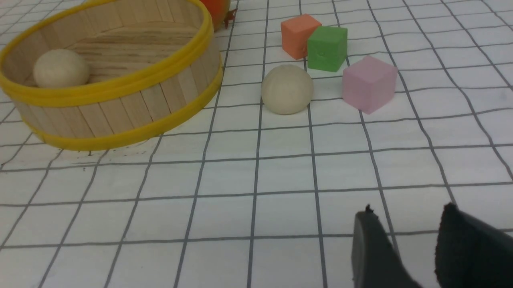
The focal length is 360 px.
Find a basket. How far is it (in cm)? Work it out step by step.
Position in the image: (120, 84)
Edge pixels: (9, 97), (217, 45)
Span in pixels = √((217 − 9)² + (97 − 45)²) = 214 px
Actual span ≈ 20.1 cm
Depth = focal length × actual span / span in pixels = 360 × 20.1 / 214 = 33.8 cm
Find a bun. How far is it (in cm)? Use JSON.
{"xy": [60, 68], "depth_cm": 36.4}
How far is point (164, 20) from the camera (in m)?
0.47
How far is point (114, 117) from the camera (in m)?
0.33
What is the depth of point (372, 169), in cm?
28.8
